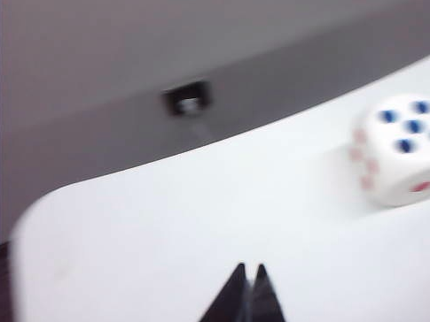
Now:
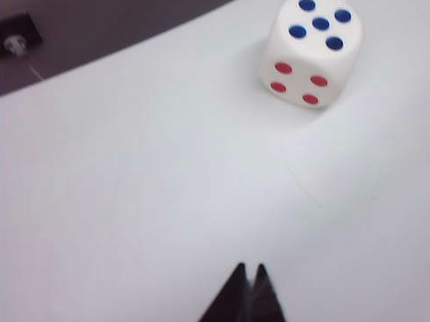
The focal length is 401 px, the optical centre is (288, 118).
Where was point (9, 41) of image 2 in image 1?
[182, 102]
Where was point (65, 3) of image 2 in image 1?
[231, 74]
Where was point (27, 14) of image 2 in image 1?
[203, 81]
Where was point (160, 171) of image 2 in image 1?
[302, 229]
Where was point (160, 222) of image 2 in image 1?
[299, 276]
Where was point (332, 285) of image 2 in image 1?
out of view
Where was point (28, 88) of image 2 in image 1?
[208, 146]
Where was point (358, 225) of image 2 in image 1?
out of view
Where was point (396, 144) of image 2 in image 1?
out of view
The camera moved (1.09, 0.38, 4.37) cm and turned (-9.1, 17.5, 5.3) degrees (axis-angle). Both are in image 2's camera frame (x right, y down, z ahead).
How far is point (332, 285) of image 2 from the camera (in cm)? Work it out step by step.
Same point in image 1: out of view, so can't triangulate
Depth ~ 33.6 cm
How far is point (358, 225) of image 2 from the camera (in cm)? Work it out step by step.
Same point in image 1: out of view, so can't triangulate
Depth ~ 36.4 cm
